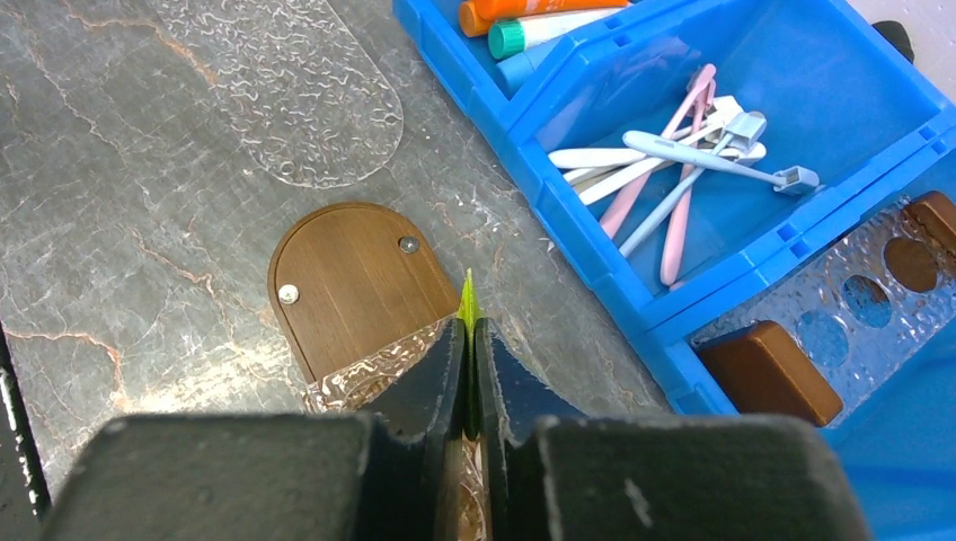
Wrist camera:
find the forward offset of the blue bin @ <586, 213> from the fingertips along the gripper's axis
139 millimetres.
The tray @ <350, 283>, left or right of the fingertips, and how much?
75 millimetres to the left.
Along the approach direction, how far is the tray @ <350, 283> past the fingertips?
101 millimetres.
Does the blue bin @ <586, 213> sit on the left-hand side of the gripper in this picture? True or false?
False.
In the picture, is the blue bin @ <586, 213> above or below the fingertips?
Above.
